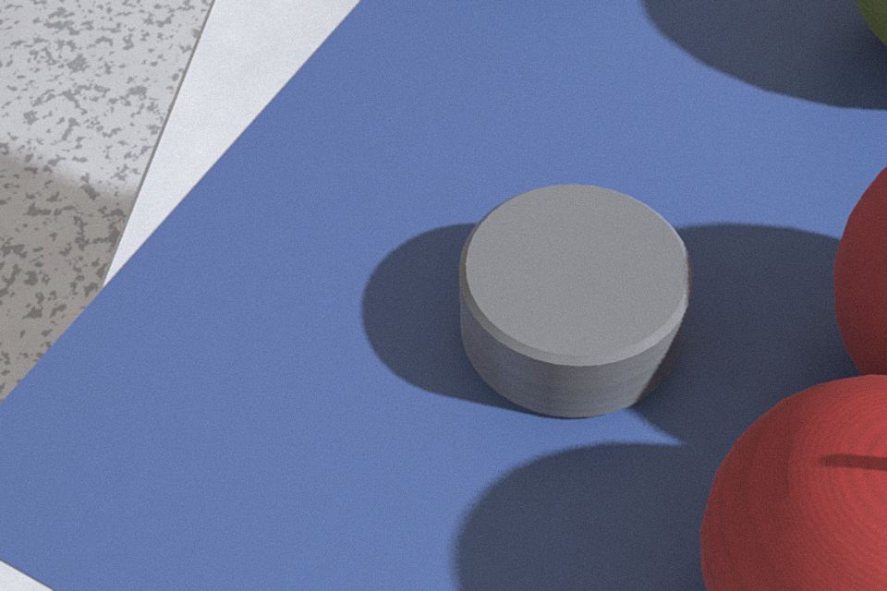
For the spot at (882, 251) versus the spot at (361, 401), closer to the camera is the spot at (882, 251).
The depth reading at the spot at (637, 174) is 31.3 cm.
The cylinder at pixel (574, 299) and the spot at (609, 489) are 4.0 cm apart.
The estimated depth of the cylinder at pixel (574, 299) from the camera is 26.1 cm.
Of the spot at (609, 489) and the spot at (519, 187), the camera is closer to the spot at (609, 489).
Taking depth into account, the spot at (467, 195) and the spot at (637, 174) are 4.3 cm apart.
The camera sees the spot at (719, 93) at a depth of 32.9 cm.
